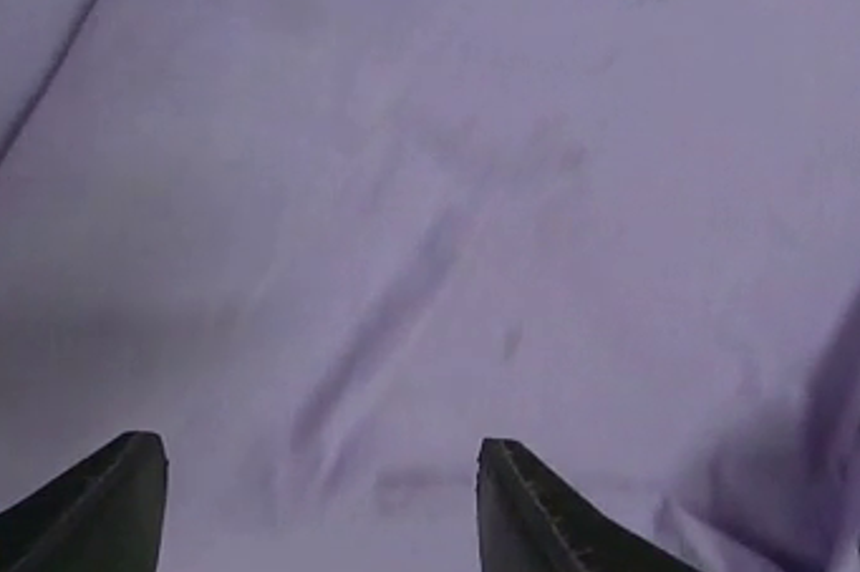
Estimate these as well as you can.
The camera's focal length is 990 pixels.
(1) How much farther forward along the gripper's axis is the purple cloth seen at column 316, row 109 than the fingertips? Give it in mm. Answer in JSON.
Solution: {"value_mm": 93}
